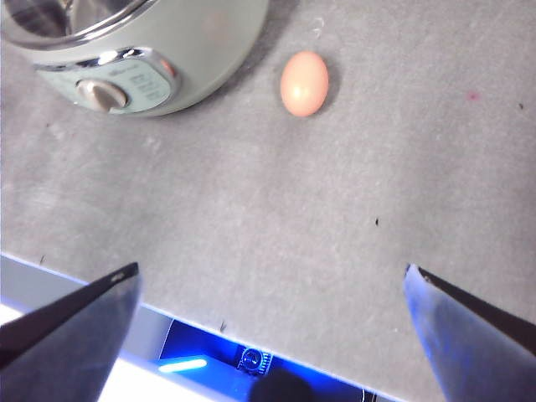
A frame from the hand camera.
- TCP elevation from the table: 19.6 cm
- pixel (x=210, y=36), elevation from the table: 7.8 cm
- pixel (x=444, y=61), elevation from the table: 0.0 cm
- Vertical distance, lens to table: 32.8 cm
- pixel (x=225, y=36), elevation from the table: 6.6 cm
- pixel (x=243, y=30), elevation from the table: 5.1 cm
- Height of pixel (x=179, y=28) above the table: 10.5 cm
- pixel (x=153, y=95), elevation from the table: 6.9 cm
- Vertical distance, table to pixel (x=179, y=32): 10.3 cm
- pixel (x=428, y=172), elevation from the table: 0.0 cm
